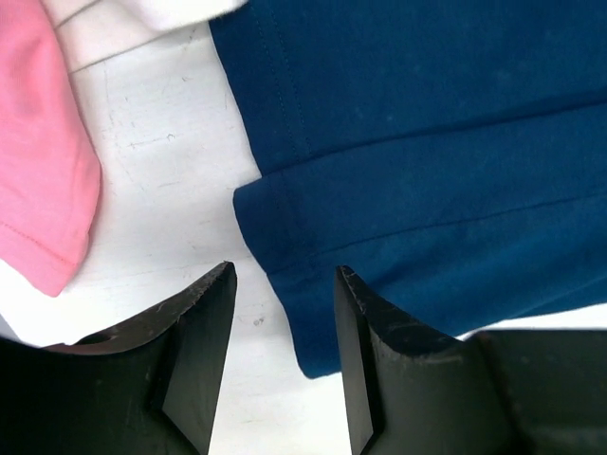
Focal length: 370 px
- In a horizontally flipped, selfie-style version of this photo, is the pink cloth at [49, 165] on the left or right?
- Right.
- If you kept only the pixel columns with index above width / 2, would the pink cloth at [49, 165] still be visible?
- No.
